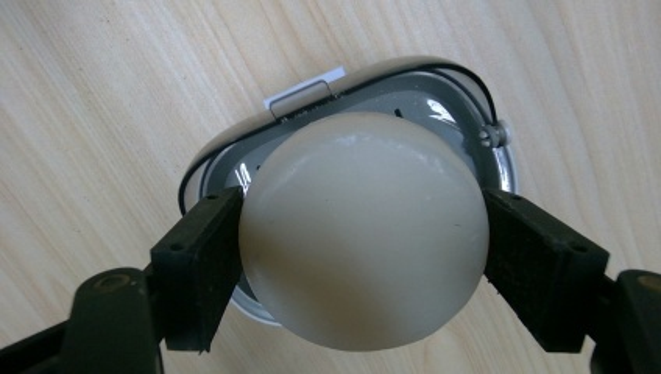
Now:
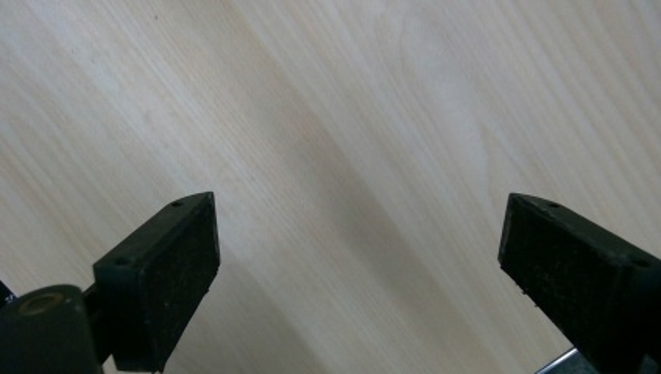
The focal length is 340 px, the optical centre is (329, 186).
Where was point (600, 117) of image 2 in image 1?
out of view
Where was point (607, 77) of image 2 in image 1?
out of view
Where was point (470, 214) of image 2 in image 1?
out of view
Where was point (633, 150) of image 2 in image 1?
out of view
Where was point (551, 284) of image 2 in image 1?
on the gripper
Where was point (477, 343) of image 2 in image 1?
out of view
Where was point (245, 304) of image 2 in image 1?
out of view
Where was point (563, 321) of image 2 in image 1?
on the gripper
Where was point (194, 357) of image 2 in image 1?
out of view
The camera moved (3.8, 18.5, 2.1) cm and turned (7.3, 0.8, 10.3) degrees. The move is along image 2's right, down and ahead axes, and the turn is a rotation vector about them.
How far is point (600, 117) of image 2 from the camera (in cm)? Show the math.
Match in image 1: out of view, so can't triangulate
Depth by eye ≈ 18.5 cm
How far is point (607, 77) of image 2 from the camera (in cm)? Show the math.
Match in image 1: out of view, so can't triangulate
Depth by eye ≈ 18.2 cm
